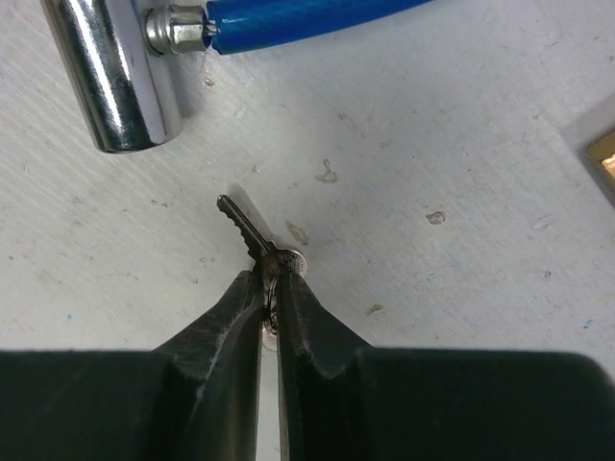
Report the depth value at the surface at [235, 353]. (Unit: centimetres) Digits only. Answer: 8.1
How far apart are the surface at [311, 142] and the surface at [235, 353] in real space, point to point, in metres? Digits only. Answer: 0.069
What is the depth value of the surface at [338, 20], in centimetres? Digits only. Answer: 9.8
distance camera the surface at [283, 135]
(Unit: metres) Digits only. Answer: 0.125
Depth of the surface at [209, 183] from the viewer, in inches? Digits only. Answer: 5.3
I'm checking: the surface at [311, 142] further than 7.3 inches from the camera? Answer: no
